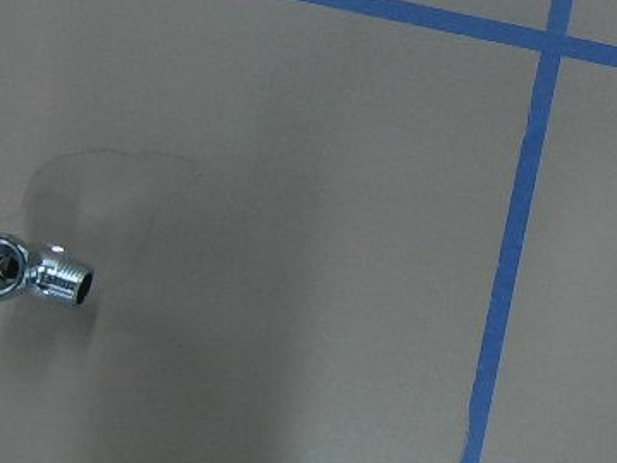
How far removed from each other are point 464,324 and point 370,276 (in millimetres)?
50

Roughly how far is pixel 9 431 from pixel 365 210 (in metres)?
0.194

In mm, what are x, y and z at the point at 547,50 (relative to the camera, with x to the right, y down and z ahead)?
(114, -87, 370)

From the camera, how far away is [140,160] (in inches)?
15.07

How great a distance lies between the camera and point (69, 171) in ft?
1.263

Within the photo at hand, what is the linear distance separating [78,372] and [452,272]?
0.181 meters

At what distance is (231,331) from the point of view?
379 millimetres

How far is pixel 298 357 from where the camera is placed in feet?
1.235

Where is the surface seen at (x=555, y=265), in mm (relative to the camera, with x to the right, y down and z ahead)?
(118, 16, 369)

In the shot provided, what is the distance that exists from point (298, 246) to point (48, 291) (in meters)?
0.110

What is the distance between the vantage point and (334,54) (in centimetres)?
37.7

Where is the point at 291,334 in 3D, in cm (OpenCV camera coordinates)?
(-0.8, 4.9, 37.7)

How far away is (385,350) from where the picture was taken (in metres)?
0.374

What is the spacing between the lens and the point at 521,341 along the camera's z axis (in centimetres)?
36.9

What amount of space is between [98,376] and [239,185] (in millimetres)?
111

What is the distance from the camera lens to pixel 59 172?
0.385 m

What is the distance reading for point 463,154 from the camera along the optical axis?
1.222ft

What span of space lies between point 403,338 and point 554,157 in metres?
0.112
